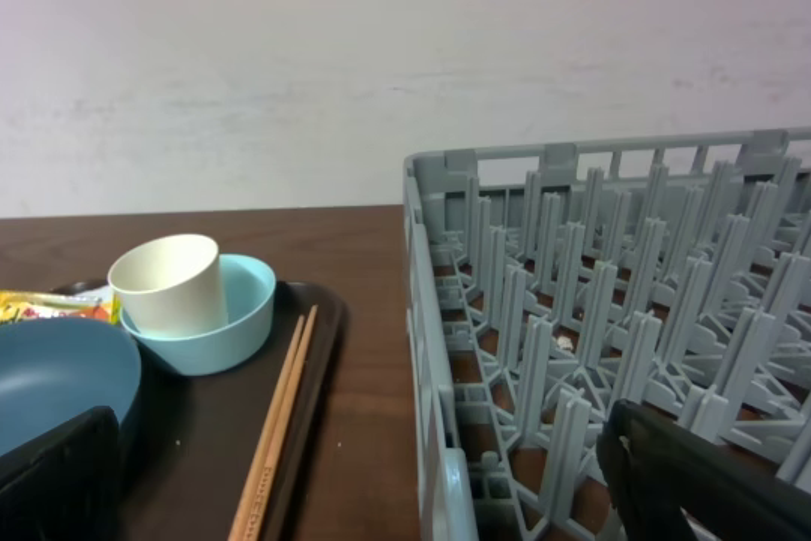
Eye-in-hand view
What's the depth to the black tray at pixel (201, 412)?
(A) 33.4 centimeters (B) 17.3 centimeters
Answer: A
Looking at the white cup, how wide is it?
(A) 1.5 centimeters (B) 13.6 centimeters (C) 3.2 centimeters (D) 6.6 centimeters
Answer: D
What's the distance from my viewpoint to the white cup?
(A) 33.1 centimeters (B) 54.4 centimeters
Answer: A
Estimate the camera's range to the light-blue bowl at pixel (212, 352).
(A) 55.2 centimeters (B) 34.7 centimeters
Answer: B
